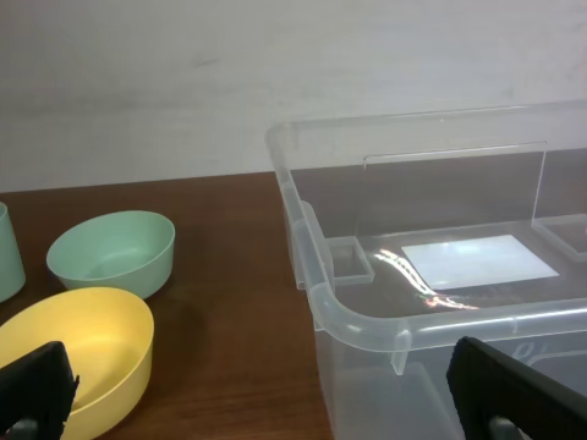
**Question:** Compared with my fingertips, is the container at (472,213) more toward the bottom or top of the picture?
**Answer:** Top.

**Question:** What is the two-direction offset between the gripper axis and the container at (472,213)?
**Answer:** Right: 0.228 meters / down: 0.112 meters.

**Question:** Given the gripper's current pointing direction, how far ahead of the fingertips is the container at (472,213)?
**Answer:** 0.325 meters.

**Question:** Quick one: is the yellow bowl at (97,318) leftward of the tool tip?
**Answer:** Yes.

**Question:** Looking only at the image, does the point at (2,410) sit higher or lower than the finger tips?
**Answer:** Lower.

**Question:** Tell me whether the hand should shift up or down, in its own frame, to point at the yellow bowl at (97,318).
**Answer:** Down.

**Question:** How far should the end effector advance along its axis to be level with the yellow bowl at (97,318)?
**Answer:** 0.179 meters.

